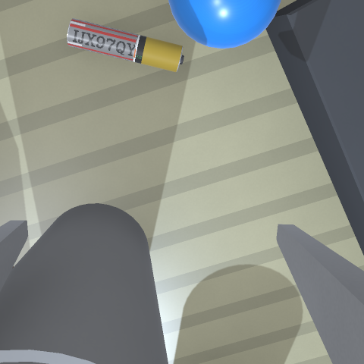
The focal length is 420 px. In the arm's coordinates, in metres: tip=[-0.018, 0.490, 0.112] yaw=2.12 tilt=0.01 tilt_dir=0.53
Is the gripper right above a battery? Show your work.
Battery: at (124, 45)
Where the gripper would land: (155, 166)
Gap right in the image ≈ -0.012 m
Gap up in the image ≈ 0.051 m
Image right, in the arm's axes = (cos(yaw), sin(yaw)) = (cos(2.12), sin(2.12)) = (-0.522, 0.853)
Image up, in the arm's axes = (-sin(yaw), cos(yaw)) = (-0.853, -0.522)
Move = gap right × image right + gap up × image up = -0.012 × (-0.522, 0.853) + 0.051 × (-0.853, -0.522) = (-0.037, -0.037) m
Target = tip + move = (-0.018, 0.490) + (-0.037, -0.037) = (-0.055, 0.453) m
Length of the move = √((-0.037)² + (-0.037)²) = 0.052 m
Lined up (within 0.02 m)? 0.052 ≥ 0.02, so no
